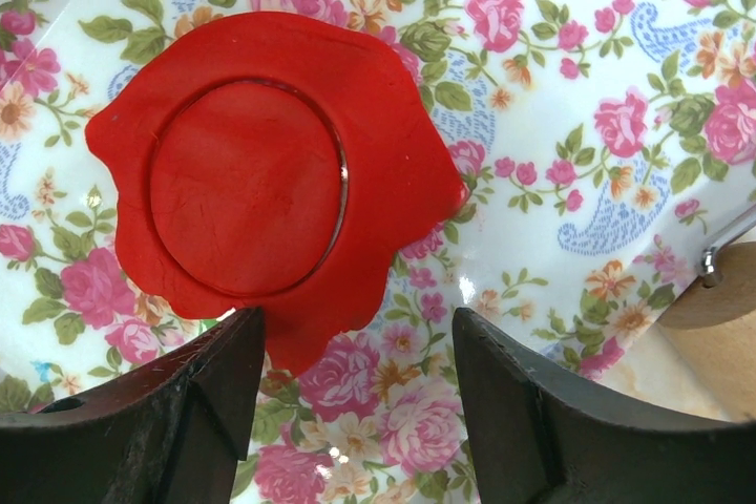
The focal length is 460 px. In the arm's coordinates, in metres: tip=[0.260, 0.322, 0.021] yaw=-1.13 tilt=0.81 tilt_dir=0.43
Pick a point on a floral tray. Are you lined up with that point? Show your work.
Floral tray: at (667, 89)
Spot straight below the gripper: (356, 314)
Offset right in the image ~ 0.102 m
Offset up in the image ~ 0.077 m
Image right, in the arm's axes = (cos(yaw), sin(yaw)) = (cos(-1.13), sin(-1.13)) = (0.427, -0.904)
Image up, in the arm's axes = (-sin(yaw), cos(yaw)) = (0.904, 0.427)
Move = offset right * image right + offset up * image up = 0.102 * (0.427, -0.904) + 0.077 * (0.904, 0.427) = (0.113, -0.059) m
Goal = tip + move = (0.260, 0.322) + (0.113, -0.059) = (0.373, 0.263) m
Distance to move = sqrt(0.113**2 + (-0.059)**2) = 0.127 m
Lined up (within 0.02 m)? 0.127 >= 0.02, so no
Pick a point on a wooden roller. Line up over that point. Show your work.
Wooden roller: at (737, 330)
Spot straight below the gripper: (356, 314)
Offset right in the image ~ 0.105 m
Offset up in the image ~ 0.002 m
Image right, in the arm's axes = (cos(yaw), sin(yaw)) = (cos(-1.13), sin(-1.13)) = (0.427, -0.904)
Image up, in the arm's axes = (-sin(yaw), cos(yaw)) = (0.904, 0.427)
Move = offset right * image right + offset up * image up = 0.105 * (0.427, -0.904) + 0.002 * (0.904, 0.427) = (0.047, -0.094) m
Goal = tip + move = (0.260, 0.322) + (0.047, -0.094) = (0.307, 0.228) m
Distance to move = sqrt(0.047**2 + (-0.094)**2) = 0.105 m
Lined up before moving (within 0.02 m)? 0.105 >= 0.02, so no
